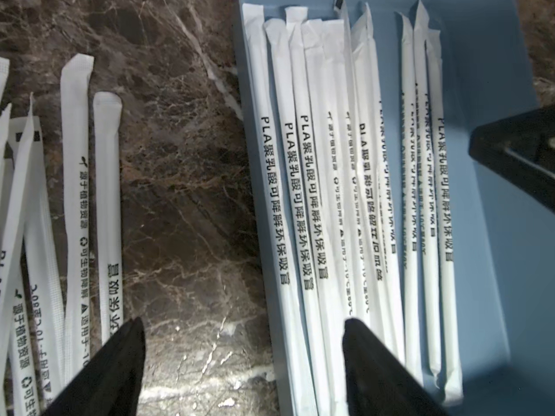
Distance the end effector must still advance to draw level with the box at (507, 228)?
approx. 9.3 cm
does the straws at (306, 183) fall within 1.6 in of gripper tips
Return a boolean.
false
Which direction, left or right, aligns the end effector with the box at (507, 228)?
right
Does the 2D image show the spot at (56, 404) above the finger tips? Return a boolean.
false
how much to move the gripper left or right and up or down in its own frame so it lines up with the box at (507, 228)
right by 17.8 cm, down by 3.5 cm
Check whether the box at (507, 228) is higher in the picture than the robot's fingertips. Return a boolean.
true
